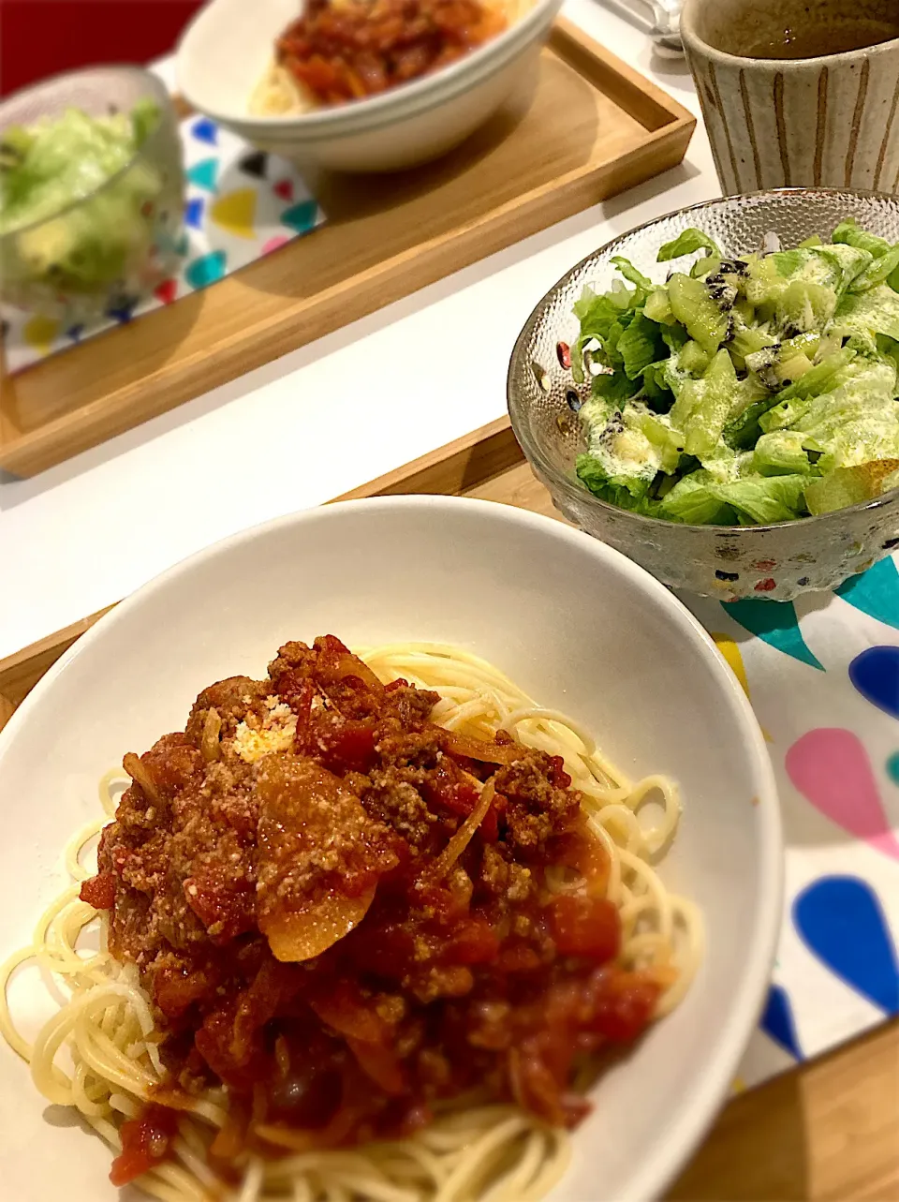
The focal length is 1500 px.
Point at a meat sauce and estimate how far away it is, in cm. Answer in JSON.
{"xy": [356, 915], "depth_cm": 39.3}
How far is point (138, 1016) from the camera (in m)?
0.43
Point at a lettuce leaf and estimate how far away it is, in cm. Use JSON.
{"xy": [764, 497], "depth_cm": 45.1}
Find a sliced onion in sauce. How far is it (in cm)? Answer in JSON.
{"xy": [461, 837], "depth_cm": 41.3}
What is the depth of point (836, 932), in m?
0.42
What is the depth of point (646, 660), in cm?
43.8
